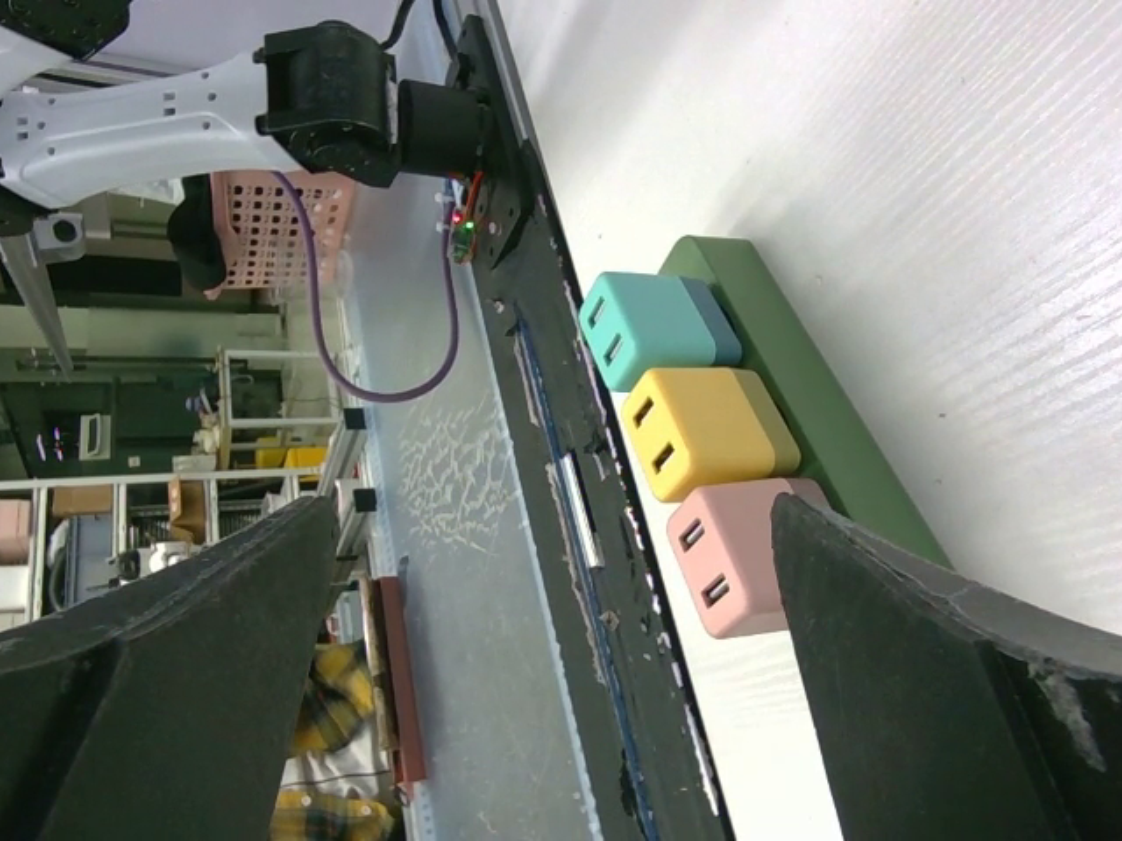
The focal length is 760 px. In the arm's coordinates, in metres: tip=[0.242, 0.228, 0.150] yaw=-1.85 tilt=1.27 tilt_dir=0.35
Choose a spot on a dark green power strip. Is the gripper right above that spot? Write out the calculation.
Dark green power strip: at (847, 465)
Where the gripper would land: (995, 479)
Error right in the image: about -0.037 m
Error up in the image: about 0.003 m
Image right, in the arm's axes = (cos(yaw), sin(yaw)) = (cos(-1.85), sin(-1.85)) = (-0.276, -0.961)
Image up, in the arm's axes = (-sin(yaw), cos(yaw)) = (0.961, -0.276)
Move = error right * image right + error up * image up = -0.037 * (-0.276, -0.961) + 0.003 * (0.961, -0.276) = (0.013, 0.035) m
New position = tip + move = (0.242, 0.228) + (0.013, 0.035) = (0.255, 0.263) m
Distance to move = sqrt(0.013^2 + 0.035^2) = 0.037 m
Lined up (within 0.02 m)? 0.037 >= 0.02, so no
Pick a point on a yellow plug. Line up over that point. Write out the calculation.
Yellow plug: at (702, 421)
Where the gripper would land: (995, 479)
Error right in the image: about -0.051 m
Error up in the image: about 0.017 m
Image right, in the arm's axes = (cos(yaw), sin(yaw)) = (cos(-1.85), sin(-1.85)) = (-0.276, -0.961)
Image up, in the arm's axes = (-sin(yaw), cos(yaw)) = (0.961, -0.276)
Move = error right * image right + error up * image up = -0.051 * (-0.276, -0.961) + 0.017 * (0.961, -0.276) = (0.030, 0.044) m
New position = tip + move = (0.242, 0.228) + (0.030, 0.044) = (0.272, 0.272) m
Distance to move = sqrt(0.030^2 + 0.044^2) = 0.053 m
Lined up before the move (within 0.02 m)? 0.053 >= 0.02, so no
